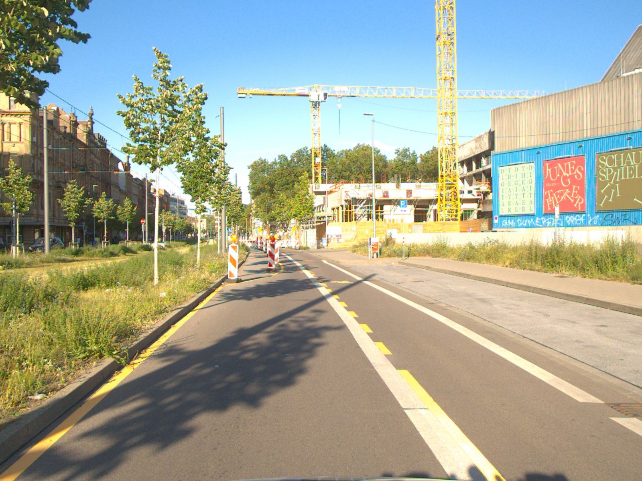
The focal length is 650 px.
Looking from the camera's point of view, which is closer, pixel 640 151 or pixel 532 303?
pixel 532 303

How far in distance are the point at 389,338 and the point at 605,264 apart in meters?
12.2

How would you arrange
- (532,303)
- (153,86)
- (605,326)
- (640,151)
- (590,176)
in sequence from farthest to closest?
(590,176), (640,151), (153,86), (532,303), (605,326)

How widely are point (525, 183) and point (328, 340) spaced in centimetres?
5124

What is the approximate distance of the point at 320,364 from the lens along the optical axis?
780cm

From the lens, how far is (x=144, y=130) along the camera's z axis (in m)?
17.6

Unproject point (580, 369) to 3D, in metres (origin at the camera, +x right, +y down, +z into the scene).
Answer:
(3.15, 1.49, 7.88)

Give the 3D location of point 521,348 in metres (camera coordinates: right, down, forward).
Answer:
(2.84, 1.46, 9.18)

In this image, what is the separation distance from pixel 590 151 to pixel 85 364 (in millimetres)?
50832

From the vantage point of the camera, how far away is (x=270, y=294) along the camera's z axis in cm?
1694

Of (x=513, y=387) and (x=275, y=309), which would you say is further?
(x=275, y=309)

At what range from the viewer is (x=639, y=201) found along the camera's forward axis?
4741 cm

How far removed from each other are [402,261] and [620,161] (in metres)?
23.9

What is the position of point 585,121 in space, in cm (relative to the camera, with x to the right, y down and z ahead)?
(3059, -1312, 7507)

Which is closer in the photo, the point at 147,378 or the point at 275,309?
the point at 147,378

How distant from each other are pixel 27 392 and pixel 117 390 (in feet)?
3.22

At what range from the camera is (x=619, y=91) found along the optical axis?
7110cm

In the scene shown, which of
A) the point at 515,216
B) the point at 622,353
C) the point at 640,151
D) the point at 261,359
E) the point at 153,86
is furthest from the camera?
the point at 515,216

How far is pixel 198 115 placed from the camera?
692 inches

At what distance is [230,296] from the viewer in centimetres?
1627

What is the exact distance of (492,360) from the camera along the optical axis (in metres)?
8.31

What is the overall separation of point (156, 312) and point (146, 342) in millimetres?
2847

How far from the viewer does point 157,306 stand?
1225cm
